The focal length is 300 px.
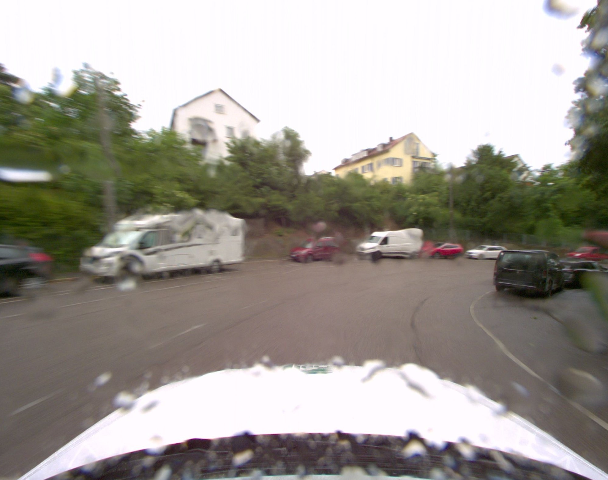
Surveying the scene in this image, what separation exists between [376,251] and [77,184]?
21.9 meters

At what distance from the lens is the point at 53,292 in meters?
8.96

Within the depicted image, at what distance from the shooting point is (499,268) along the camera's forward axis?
494 inches

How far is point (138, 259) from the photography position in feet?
37.5

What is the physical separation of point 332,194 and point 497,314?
2458 centimetres

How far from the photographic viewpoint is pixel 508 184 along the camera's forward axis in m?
34.9

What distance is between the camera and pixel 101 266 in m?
10.7

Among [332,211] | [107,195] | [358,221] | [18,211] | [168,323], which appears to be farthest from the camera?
[358,221]

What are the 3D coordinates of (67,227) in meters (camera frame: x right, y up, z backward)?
(-10.47, 0.55, -13.18)

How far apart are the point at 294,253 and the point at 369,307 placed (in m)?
13.9

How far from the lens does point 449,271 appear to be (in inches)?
777

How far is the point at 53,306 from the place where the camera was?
7108 millimetres

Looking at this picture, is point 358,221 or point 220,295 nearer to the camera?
point 220,295

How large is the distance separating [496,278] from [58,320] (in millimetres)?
14770

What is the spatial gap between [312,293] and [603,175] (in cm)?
1767

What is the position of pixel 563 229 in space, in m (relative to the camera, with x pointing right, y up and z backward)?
(34.37, 1.31, -39.46)

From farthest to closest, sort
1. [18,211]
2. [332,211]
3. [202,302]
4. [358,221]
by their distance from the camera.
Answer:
1. [358,221]
2. [332,211]
3. [18,211]
4. [202,302]

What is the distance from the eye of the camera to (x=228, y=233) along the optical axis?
51.1 feet

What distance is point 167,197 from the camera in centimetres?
1860

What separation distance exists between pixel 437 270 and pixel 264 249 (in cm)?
1307

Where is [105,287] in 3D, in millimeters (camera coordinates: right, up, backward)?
(-6792, -1610, -10059)

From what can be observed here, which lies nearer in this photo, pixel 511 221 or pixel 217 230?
pixel 217 230

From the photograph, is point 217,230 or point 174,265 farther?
point 217,230
